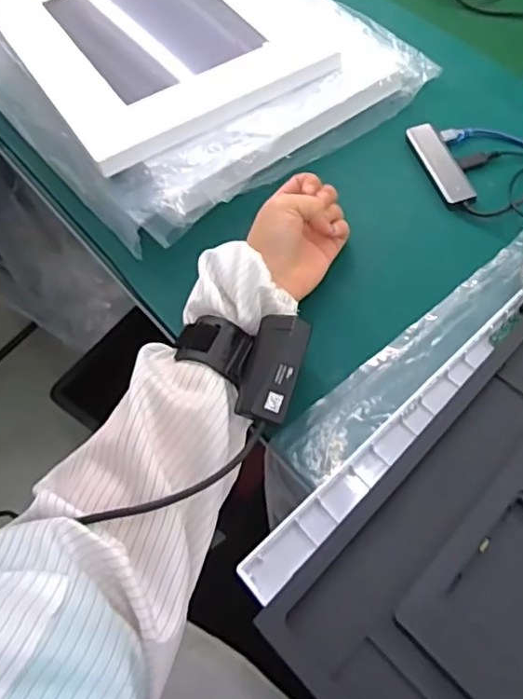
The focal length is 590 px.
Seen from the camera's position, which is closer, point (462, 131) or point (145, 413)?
point (145, 413)

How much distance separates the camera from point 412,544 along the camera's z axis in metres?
0.359

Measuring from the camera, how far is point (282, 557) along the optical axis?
39.6 cm

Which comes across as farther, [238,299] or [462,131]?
[462,131]

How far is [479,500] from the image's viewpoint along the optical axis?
363 mm

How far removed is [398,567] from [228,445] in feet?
0.413

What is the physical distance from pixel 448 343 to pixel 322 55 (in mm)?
315

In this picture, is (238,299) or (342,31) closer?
(238,299)

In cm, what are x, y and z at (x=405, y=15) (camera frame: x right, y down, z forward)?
(18.0, -42.1, 66.9)

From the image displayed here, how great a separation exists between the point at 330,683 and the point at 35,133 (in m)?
0.546

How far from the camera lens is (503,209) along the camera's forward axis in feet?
1.555

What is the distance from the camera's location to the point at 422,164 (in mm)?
517

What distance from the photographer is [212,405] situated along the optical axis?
0.393 meters

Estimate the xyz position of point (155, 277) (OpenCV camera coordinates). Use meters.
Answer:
(-0.086, -0.067, 0.531)

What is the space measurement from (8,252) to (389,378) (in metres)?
0.896

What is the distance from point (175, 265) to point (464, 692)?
0.373m

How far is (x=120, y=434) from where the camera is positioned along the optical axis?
378 mm

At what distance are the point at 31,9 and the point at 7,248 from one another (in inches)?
22.26

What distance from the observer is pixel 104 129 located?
20.00 inches

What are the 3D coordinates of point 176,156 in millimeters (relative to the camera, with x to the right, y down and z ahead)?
(-71, -172, 517)

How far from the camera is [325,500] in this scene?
402 millimetres
